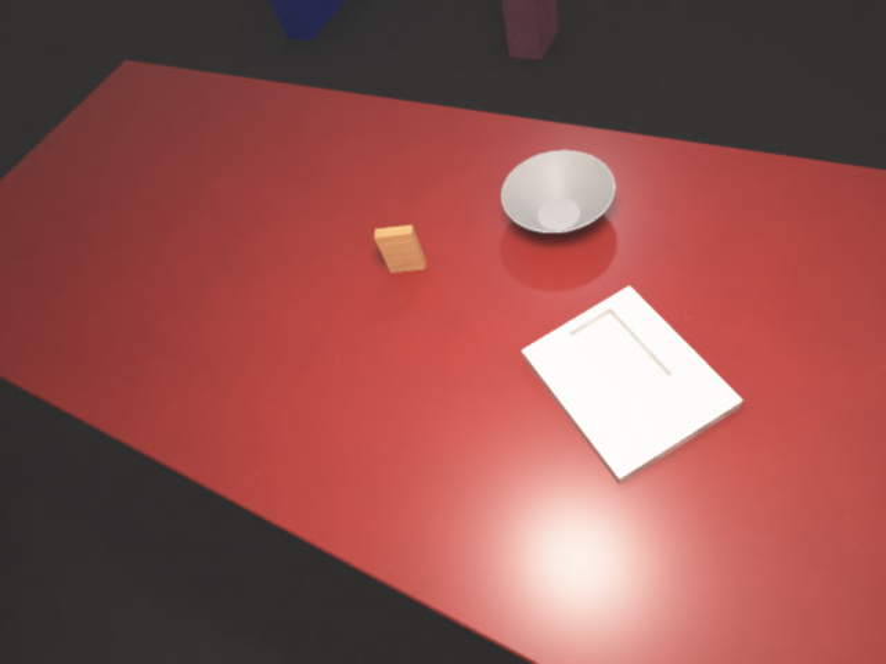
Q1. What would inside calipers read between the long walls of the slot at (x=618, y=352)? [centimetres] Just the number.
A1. 4.9

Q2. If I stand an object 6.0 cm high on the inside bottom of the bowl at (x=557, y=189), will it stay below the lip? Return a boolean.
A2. false

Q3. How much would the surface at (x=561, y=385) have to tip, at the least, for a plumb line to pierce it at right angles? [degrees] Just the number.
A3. 1

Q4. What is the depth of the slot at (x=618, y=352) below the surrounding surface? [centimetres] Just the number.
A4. 1.1

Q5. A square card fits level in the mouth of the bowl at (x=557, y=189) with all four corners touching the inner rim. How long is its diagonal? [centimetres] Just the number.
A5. 11.6

